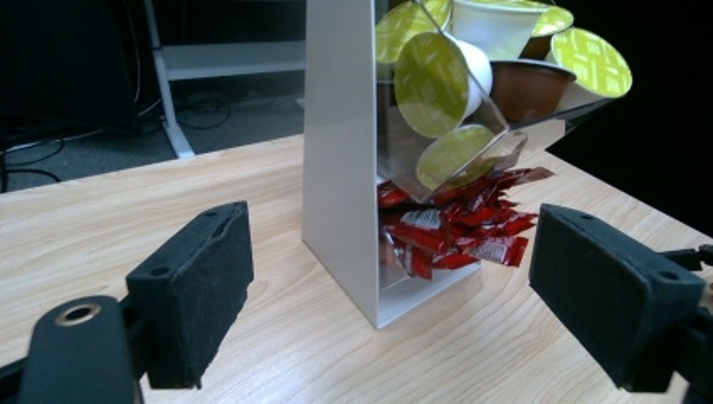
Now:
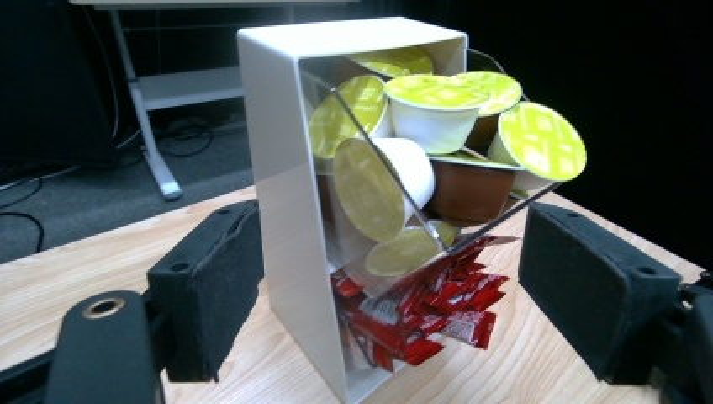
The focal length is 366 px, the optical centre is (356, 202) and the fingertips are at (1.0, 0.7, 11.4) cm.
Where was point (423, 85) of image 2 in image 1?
out of view
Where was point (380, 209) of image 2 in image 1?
[442, 102]
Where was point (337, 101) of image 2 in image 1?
[408, 1]
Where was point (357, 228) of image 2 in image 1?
[413, 129]
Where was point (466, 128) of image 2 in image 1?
[524, 38]
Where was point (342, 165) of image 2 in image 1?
[406, 65]
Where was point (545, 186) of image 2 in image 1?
[593, 101]
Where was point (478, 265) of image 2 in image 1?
[509, 202]
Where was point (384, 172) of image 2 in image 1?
[451, 61]
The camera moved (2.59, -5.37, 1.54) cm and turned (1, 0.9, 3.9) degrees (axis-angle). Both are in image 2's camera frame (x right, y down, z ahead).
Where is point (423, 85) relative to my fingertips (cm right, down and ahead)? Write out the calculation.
Same point in image 1: out of view, so can't triangulate
Depth by eye ≈ 18.6 cm
Right of the camera = (x - centre x) · depth / focal length = (423 - 356) · 18.6 / 366 = 3.4 cm
Down from the camera = (y - centre y) · depth / focal length = (85 - 202) · 18.6 / 366 = -5.9 cm
From the fingertips = (right, down, depth) - fingertips = (3.4, -5.9, 18.6) - (1.0, 0.7, 11.4) = (2.4, -6.6, 7.2) cm
Between the fingers? no
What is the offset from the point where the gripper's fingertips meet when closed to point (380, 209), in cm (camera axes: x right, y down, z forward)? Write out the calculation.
Same point in image 1: (442, 102)
Lens distortion: small
Without the rotation = (442, 102) rotated by (-1, -0.9, -3.9) degrees = (429, 104)
Parallax in y = 104 - 209 = -105 px
Pixels from centre = 104 - 202 = -98 px
Depth = (focal length · move down - pixels from centre · move ahead) / parallax = (366 · (-5.37) - (-98) · 1.54) / (-105) = (-1965.42 - (-150.92)) / (-105) = -1814.5 / (-105) = 17.3 cm
Right of the camera = (x - centre x) · depth / focal length = (380 - 356) · 17.3 / 366 = 1.1 cm
Down from the camera = (y - centre y) · depth / focal length = (209 - 202) · 17.3 / 366 = 0.3 cm
From the fingertips = (right, down, depth) - fingertips = (1.1, 0.3, 17.3) - (1.0, 0.7, 11.4) = (0.1, -0.4, 5.9) cm
Between the fingers? no
